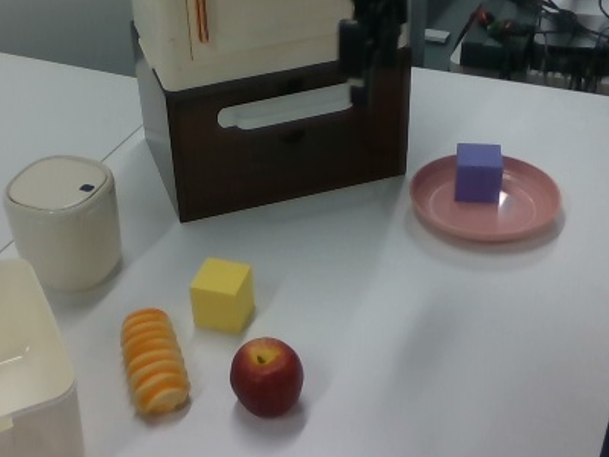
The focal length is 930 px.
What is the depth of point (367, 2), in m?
0.948
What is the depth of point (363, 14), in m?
0.960
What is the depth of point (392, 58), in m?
1.062
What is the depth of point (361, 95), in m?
0.988
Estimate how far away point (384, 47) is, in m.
1.060
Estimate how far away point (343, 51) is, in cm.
95.2
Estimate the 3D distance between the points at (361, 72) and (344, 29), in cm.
4.7
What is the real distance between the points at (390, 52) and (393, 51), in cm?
0.4
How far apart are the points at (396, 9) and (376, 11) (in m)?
0.041
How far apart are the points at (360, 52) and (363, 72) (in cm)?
2.3
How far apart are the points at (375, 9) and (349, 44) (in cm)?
4.9
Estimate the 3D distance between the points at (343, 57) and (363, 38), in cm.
3.0
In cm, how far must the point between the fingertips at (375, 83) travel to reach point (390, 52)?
4.7
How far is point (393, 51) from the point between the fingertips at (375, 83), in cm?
4.8
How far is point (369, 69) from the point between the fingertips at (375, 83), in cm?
7.0
